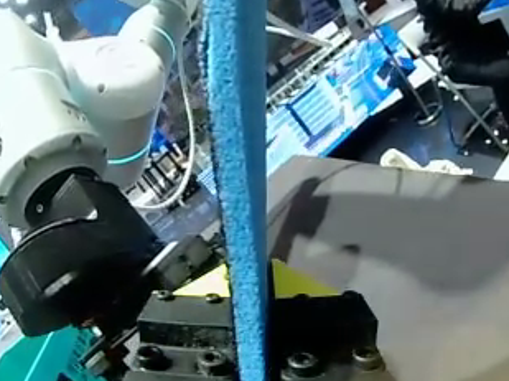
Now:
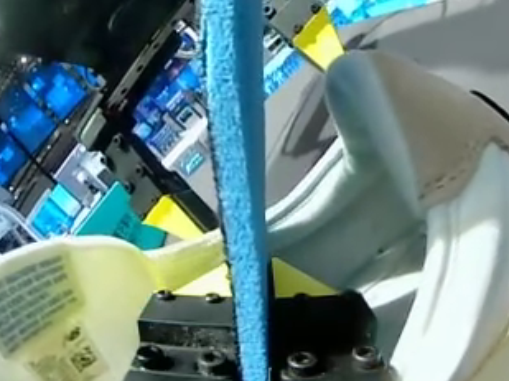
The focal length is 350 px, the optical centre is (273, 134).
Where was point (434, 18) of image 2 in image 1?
[387, 192]
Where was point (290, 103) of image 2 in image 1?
hidden
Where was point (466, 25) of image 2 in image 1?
[419, 209]
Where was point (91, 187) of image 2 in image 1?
hidden
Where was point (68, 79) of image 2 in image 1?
hidden
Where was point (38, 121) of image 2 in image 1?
out of view
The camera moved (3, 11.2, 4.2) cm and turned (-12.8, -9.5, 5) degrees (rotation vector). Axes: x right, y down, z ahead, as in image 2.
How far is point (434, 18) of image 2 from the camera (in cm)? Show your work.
In image 1: (387, 192)
Lens distortion: too large to triangulate
Depth: about 41.0 cm
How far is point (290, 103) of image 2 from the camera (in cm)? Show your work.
In image 1: hidden, so can't triangulate
Depth: about 68.1 cm
